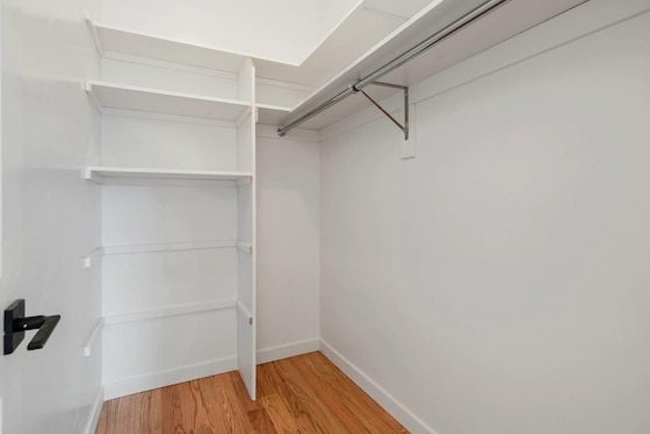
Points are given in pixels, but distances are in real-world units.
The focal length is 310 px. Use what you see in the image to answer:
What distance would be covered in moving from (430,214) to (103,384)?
7.34 ft

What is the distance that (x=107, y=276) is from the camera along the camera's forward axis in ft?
6.38

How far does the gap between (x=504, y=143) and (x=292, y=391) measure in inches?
75.7

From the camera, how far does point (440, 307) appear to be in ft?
5.18

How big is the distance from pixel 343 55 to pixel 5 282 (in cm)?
195

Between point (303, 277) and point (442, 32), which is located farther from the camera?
point (303, 277)

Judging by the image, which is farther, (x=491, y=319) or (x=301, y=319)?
(x=301, y=319)

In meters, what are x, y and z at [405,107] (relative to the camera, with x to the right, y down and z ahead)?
(0.44, -0.60, 1.67)

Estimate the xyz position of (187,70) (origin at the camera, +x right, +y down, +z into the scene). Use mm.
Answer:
(-945, -1009, 2060)

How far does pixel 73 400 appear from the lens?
1340 millimetres

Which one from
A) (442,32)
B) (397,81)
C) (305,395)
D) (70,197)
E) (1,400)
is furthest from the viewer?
(305,395)

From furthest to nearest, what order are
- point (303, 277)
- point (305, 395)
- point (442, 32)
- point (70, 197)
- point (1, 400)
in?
point (303, 277), point (305, 395), point (70, 197), point (442, 32), point (1, 400)

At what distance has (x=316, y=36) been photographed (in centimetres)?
254

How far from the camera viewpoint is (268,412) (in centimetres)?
188

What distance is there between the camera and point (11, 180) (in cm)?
67

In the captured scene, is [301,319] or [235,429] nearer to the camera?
[235,429]

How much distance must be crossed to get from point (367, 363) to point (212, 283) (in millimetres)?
1215

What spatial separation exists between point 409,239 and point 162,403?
1830 mm

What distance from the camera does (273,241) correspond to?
8.06ft

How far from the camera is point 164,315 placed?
6.86 ft

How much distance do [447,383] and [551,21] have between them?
158cm

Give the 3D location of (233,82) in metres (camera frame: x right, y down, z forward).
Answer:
(-0.67, -0.99, 2.20)

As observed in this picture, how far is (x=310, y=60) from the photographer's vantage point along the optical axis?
6.53 ft
